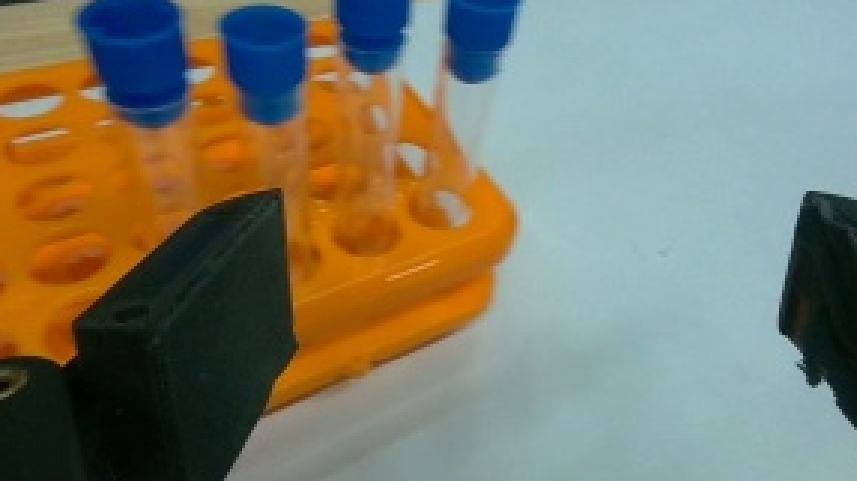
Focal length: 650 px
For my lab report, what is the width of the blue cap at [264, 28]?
0.013 metres.

